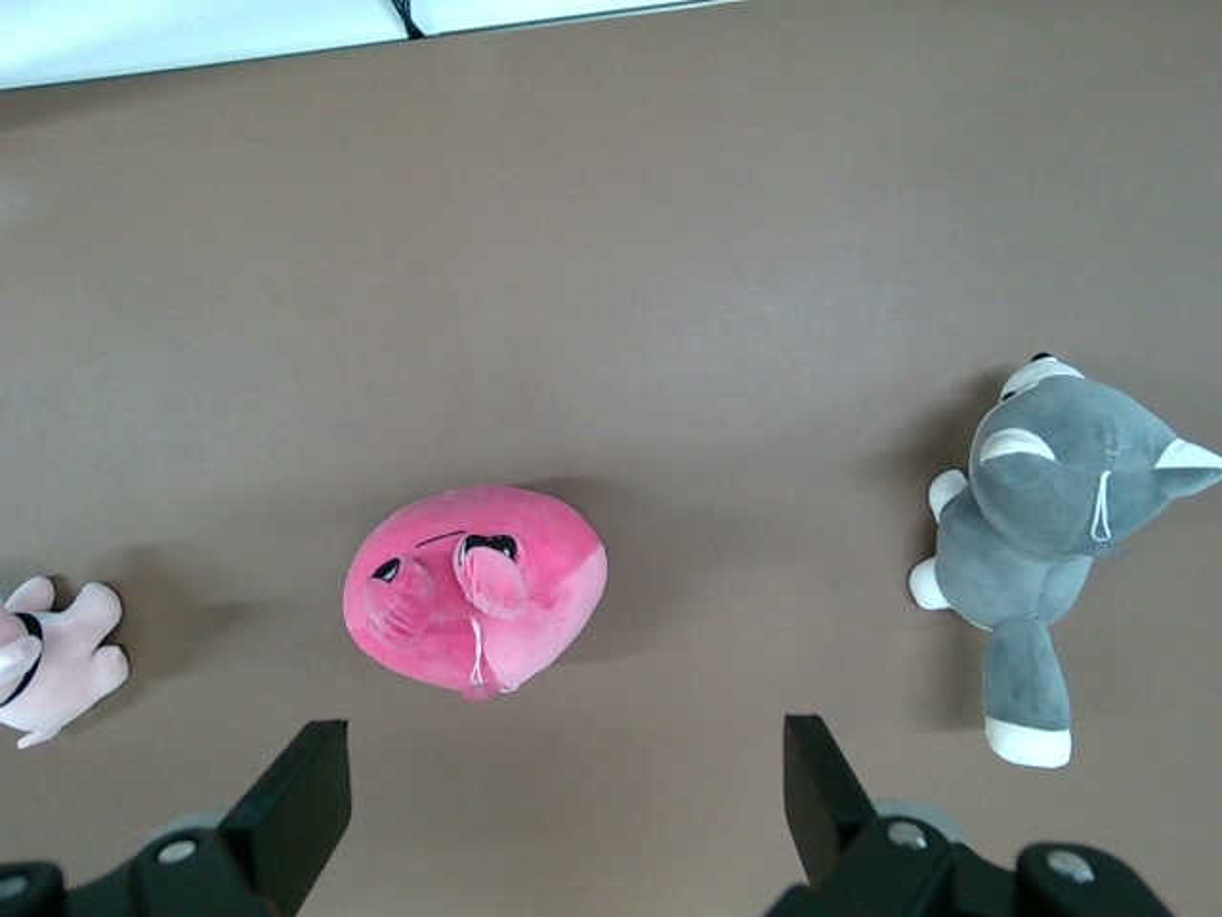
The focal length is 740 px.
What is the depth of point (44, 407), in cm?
62.7
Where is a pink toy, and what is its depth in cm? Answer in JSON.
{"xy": [472, 587], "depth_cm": 42.6}
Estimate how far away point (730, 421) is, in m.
0.594
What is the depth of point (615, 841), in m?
0.632
